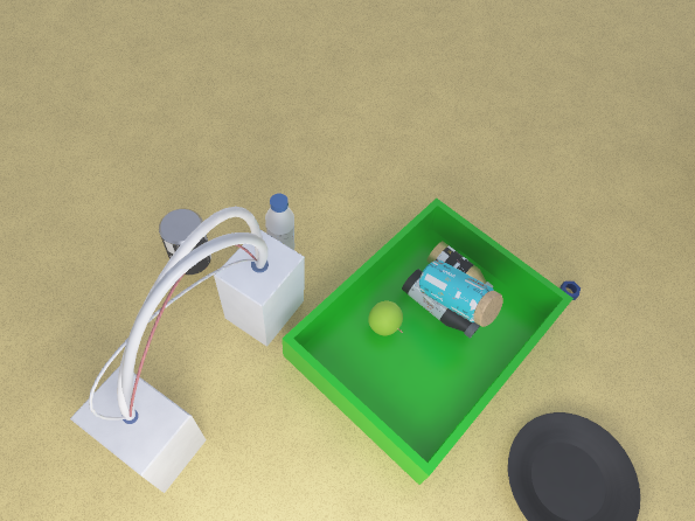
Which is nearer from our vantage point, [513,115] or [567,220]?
[567,220]

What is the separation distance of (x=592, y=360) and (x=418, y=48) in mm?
843

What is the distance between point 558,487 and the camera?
86.5 centimetres

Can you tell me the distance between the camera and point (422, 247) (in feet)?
3.53

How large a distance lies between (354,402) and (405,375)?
5.41 inches

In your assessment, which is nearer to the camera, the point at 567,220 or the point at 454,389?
the point at 454,389

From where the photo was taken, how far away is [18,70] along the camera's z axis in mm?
1243

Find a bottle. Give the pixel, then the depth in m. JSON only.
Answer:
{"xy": [280, 220], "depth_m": 0.934}

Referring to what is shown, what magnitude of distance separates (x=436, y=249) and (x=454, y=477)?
38.9cm

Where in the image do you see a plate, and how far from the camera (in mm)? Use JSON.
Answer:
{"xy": [574, 481], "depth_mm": 871}

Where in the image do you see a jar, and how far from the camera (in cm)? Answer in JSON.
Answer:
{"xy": [460, 292], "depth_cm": 88.2}

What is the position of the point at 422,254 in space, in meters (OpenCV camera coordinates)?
(0.143, -0.012, 1.069)

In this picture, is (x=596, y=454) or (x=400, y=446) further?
(x=596, y=454)

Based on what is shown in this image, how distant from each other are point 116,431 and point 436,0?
130.6 centimetres

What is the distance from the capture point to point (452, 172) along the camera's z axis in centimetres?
118.4

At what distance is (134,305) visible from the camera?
3.188ft

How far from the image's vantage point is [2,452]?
32.73 inches

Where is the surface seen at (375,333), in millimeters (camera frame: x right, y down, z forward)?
(49, 128, 976)

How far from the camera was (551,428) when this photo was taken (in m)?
0.90

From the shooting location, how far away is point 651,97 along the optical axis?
1352mm
